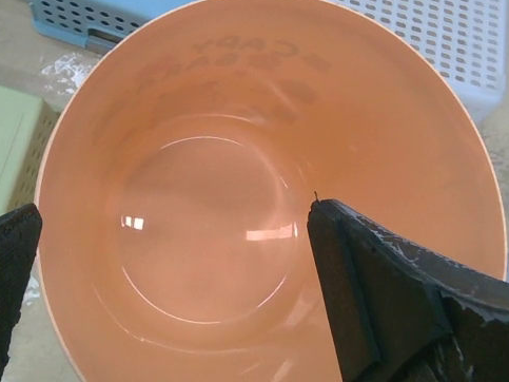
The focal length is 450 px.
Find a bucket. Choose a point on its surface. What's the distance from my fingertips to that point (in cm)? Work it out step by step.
Where the fingertips would meet: at (182, 210), depth ≈ 14.8 cm
Bucket: at (262, 104), depth ≈ 39.1 cm
Ahead = object depth - fingertip depth = 39.1 - 14.8 = 24.3 cm
Right of the fingertips ≈ 5.7 cm
Down from the fingertips ≈ -4.9 cm
Distance = √(ahead² + right² + down²) = √(24.3² + 5.7² + (-4.9)²) = 25.4 cm
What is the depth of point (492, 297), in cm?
7.1
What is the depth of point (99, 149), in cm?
31.1
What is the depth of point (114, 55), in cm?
22.3
